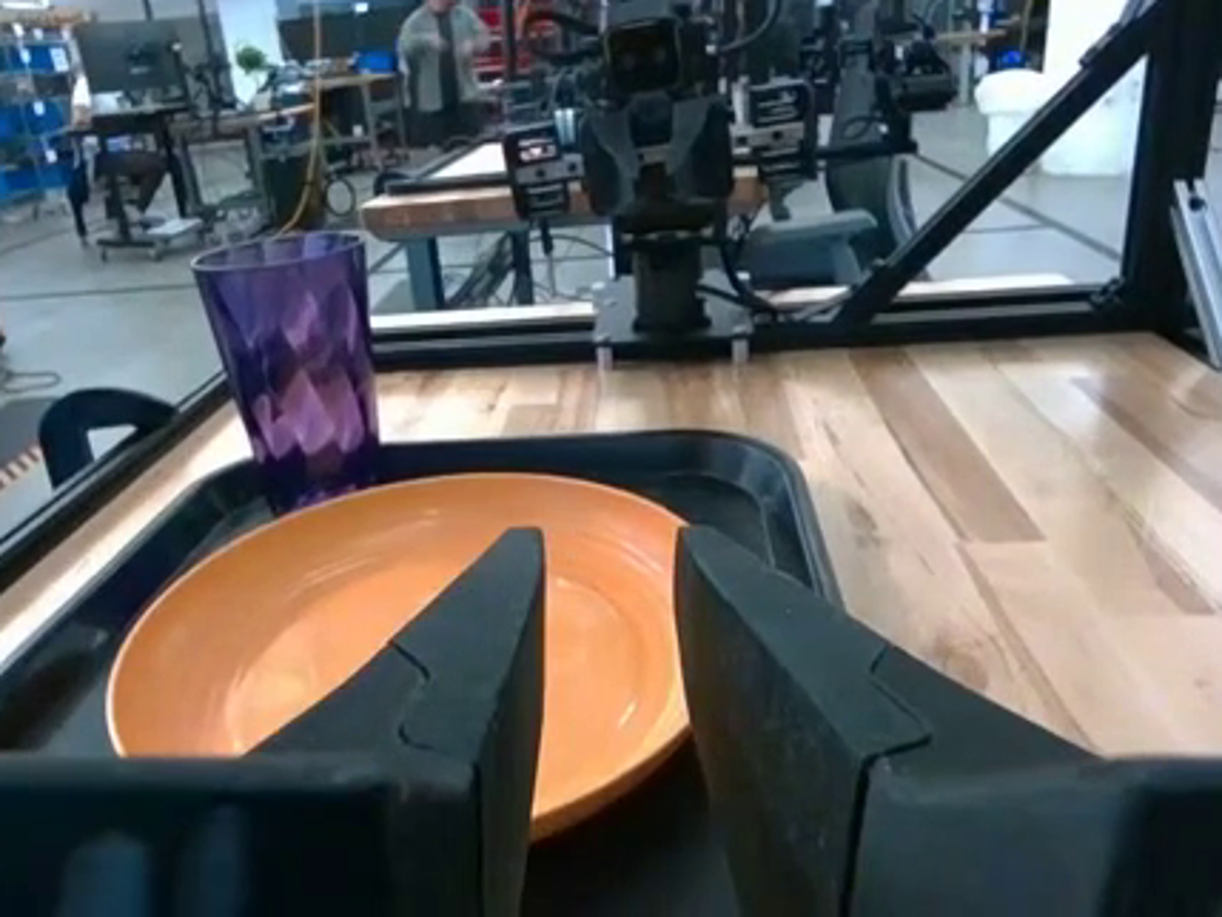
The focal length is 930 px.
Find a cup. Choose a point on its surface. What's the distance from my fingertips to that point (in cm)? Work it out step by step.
Where the fingertips would meet: at (622, 574), depth ≈ 11.0 cm
Cup: at (286, 294), depth ≈ 47.2 cm
Ahead = object depth - fingertip depth = 47.2 - 11.0 = 36.2 cm
Right of the fingertips ≈ -13.9 cm
Down from the fingertips ≈ -8.0 cm
Straight-line distance = √(ahead² + right² + down²) = √(36.2² + (-13.9)² + (-8.0)²) = 39.6 cm
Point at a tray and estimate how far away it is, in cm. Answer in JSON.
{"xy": [628, 864], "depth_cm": 28.8}
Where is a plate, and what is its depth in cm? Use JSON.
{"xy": [291, 605], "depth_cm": 43.9}
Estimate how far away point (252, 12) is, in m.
5.273
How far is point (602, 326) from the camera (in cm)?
77.7
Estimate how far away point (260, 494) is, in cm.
57.7
